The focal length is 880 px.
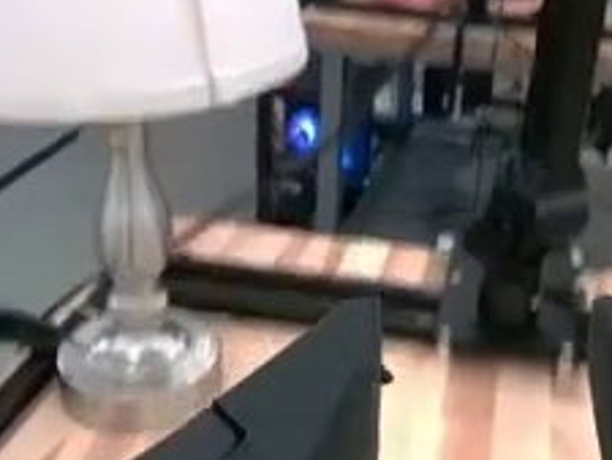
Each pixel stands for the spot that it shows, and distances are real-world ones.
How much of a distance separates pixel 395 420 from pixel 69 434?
249 mm

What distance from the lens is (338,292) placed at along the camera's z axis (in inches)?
34.07

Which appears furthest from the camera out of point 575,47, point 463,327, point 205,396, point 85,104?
point 463,327

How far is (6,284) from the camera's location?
8.889ft

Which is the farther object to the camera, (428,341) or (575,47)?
(428,341)

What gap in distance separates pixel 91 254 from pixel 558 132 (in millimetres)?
2383

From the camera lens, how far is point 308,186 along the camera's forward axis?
260.6 centimetres

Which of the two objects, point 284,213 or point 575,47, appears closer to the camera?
point 575,47

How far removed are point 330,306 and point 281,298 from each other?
1.90 inches

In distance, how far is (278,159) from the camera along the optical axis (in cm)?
283.9

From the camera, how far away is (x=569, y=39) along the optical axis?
25.92 inches

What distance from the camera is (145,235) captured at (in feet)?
2.24

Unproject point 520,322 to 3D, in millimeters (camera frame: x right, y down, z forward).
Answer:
(196, 84, 789)

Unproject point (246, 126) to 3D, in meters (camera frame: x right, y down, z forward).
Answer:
(-0.238, -0.432, 3.715)

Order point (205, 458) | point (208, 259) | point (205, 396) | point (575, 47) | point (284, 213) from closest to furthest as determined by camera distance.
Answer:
point (205, 458) < point (575, 47) < point (205, 396) < point (208, 259) < point (284, 213)

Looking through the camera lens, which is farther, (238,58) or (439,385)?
(439,385)

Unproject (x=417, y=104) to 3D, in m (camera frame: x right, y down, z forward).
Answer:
(0.421, -0.466, 3.252)

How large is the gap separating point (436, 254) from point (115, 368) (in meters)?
0.39

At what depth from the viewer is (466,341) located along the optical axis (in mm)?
794

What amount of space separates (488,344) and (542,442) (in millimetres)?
127

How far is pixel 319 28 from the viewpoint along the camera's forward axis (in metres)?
2.14

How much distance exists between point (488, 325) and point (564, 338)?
7.0cm

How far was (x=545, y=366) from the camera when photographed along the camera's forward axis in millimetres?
783
